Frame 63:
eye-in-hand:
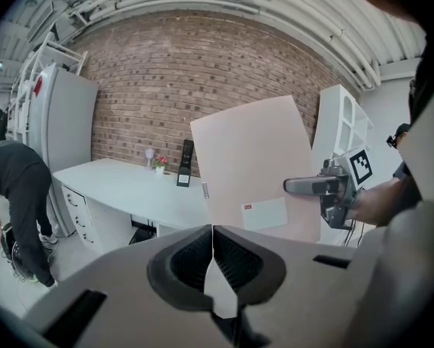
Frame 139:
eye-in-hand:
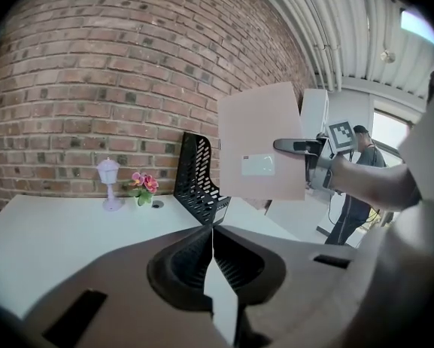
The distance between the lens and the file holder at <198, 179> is 0.45 metres.
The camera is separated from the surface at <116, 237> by 0.24 metres.
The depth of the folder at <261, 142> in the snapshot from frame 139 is 0.29 metres.
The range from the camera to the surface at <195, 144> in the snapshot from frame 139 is 0.43 metres.
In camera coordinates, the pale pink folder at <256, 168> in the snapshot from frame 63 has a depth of 0.21 metres.
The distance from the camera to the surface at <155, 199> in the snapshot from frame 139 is 0.46 metres.
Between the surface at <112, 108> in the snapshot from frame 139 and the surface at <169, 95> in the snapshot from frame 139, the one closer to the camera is the surface at <112, 108> in the snapshot from frame 139.
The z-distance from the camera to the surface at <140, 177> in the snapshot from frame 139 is 0.33 metres.
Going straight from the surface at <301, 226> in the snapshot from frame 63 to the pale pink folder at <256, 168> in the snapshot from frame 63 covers 0.15 metres.
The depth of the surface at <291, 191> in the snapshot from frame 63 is 0.19 metres.
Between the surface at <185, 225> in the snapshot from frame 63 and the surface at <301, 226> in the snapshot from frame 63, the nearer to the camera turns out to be the surface at <301, 226> in the snapshot from frame 63.
